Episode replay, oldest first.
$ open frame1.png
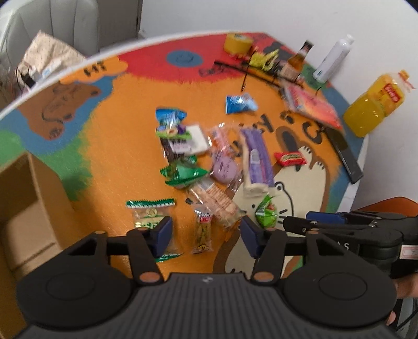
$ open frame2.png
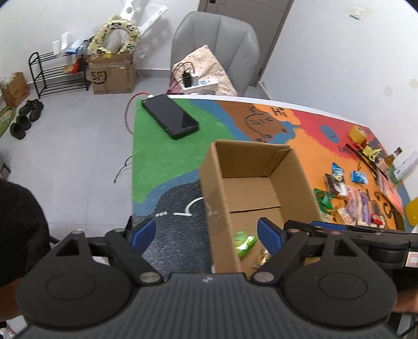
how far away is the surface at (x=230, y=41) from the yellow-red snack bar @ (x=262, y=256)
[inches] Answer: 41.8
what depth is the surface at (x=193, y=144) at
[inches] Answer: 16.6
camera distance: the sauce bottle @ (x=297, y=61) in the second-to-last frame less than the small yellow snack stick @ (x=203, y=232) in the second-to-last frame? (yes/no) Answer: no
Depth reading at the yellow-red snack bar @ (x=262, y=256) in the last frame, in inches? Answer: 11.6
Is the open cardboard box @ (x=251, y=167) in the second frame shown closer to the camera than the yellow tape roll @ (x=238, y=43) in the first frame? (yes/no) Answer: yes
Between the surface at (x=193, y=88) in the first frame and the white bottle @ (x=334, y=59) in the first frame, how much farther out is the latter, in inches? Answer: 4.0
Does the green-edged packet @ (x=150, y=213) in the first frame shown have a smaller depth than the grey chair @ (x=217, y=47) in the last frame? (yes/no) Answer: yes
